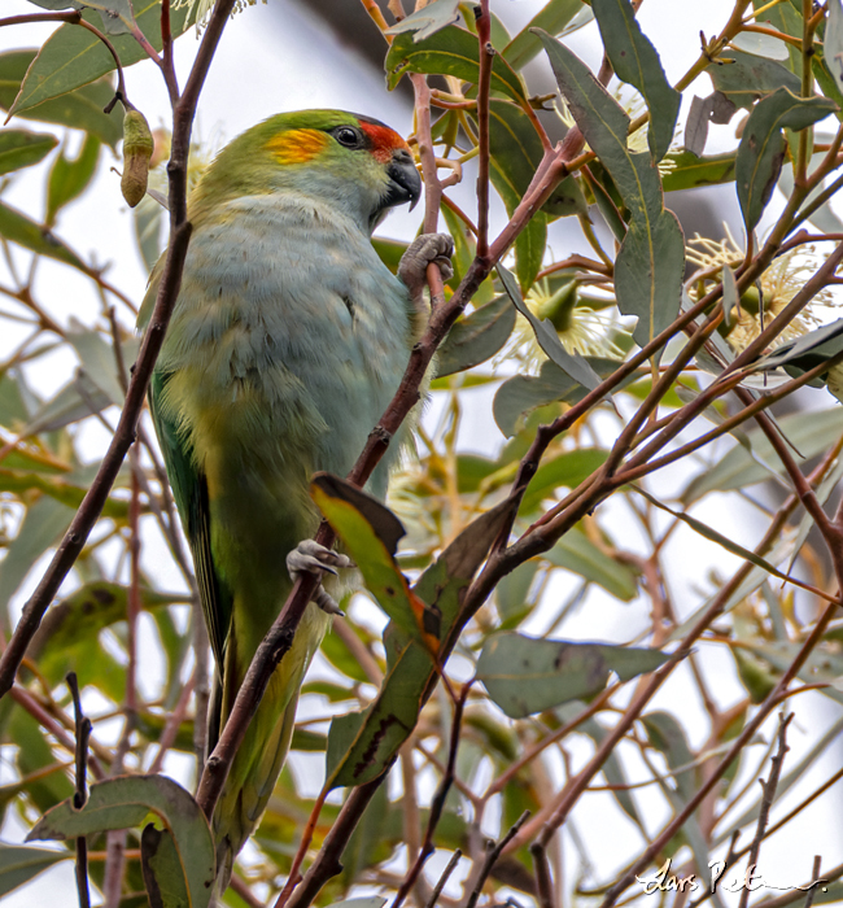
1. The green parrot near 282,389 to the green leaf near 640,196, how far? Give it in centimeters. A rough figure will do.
10 centimeters
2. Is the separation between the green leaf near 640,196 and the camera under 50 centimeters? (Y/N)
Y
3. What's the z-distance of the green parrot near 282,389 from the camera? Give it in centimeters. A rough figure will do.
32 centimeters
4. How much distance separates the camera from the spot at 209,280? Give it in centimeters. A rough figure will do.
33 centimeters
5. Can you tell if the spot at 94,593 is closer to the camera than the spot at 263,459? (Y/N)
N
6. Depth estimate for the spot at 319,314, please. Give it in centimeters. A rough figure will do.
33 centimeters
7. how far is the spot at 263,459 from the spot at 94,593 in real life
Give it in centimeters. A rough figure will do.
8 centimeters
